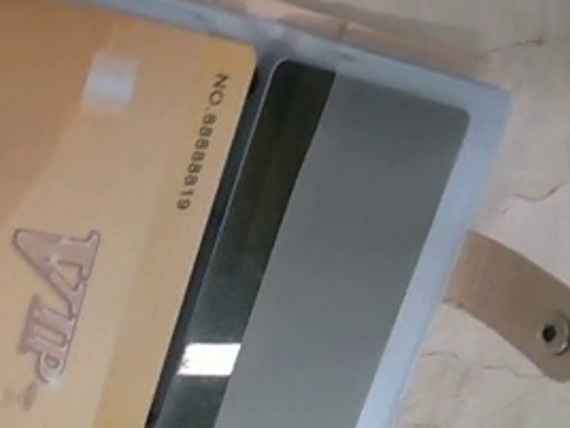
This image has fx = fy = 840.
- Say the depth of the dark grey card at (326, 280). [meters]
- 0.182 m
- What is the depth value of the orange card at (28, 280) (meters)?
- 0.131 m
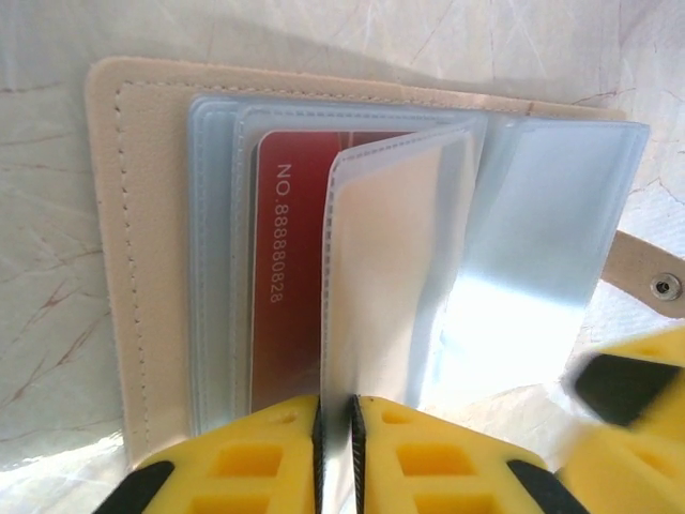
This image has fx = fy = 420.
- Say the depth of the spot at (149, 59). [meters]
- 0.062 m
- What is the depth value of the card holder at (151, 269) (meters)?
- 0.076 m
